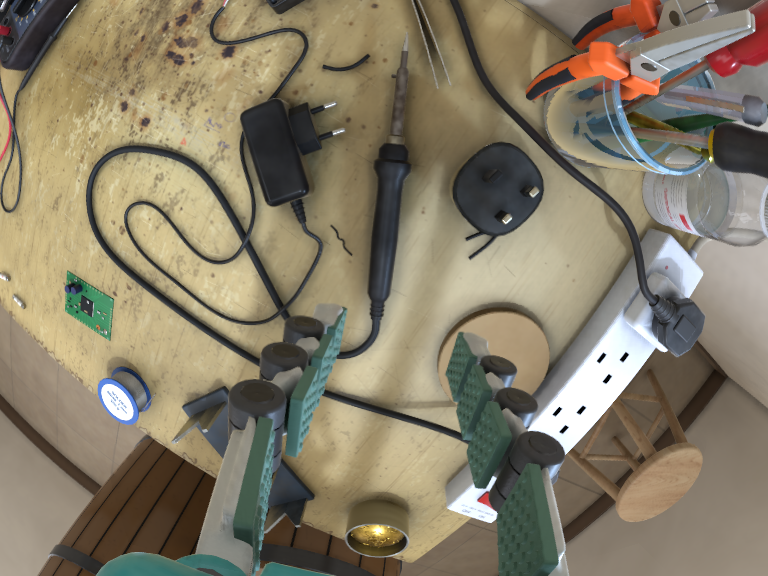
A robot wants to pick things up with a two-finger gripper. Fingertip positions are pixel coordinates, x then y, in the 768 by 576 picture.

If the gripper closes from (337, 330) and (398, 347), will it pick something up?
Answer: No

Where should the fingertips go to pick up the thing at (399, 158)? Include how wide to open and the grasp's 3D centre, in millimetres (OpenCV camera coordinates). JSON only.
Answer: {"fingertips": [[358, 204], [417, 217]], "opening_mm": 41, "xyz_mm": [3, -52, 251]}

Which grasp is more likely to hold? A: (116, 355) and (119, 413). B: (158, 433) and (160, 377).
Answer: A

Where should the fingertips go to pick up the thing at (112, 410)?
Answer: [[105, 363], [151, 419]]

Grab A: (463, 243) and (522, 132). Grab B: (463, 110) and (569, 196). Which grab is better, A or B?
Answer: A

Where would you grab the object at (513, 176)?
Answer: [[485, 250], [504, 125]]

